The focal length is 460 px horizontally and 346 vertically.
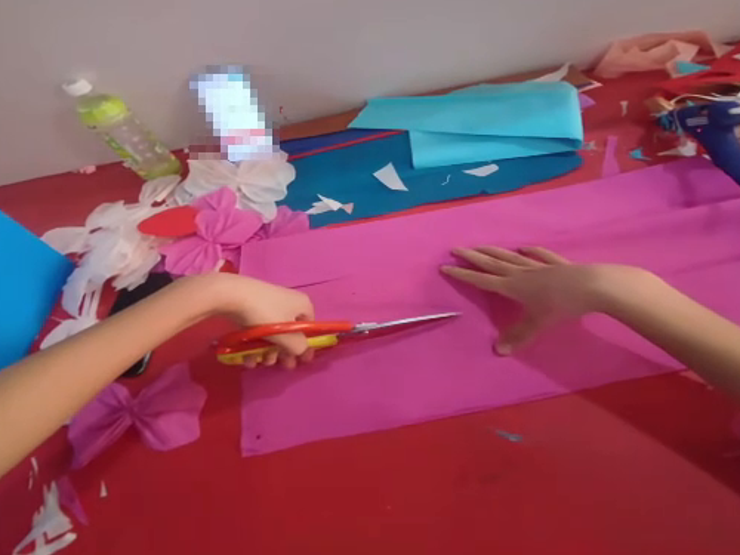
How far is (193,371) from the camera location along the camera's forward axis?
46.1 cm

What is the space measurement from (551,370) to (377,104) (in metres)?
0.462

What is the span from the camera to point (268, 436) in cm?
41.1

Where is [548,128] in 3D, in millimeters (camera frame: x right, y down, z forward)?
(207, -229, 520)

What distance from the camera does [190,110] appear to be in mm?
588

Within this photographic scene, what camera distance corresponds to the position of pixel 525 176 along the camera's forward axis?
1.696ft

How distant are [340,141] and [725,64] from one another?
1.653 feet

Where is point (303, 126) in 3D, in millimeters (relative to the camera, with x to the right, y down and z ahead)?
(-94, -280, 607)

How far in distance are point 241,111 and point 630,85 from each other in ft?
1.671

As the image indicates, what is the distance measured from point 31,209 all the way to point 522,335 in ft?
2.553

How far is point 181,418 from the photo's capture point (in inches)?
17.20

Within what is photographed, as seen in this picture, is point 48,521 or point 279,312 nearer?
point 279,312

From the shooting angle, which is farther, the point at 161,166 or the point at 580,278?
the point at 161,166

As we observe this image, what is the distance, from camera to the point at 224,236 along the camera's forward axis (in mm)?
540

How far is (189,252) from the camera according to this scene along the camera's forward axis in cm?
53.0

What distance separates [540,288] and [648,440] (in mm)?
139

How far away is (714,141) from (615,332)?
0.860 ft

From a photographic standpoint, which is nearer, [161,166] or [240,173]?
[240,173]

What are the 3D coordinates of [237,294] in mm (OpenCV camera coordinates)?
(-96, 14, 337)

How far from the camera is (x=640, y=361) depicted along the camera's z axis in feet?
1.265

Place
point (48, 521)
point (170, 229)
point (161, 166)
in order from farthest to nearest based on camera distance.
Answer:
point (161, 166) > point (170, 229) > point (48, 521)

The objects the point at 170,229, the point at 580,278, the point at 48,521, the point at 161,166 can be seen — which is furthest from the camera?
the point at 161,166

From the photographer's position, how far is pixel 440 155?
21.47 inches
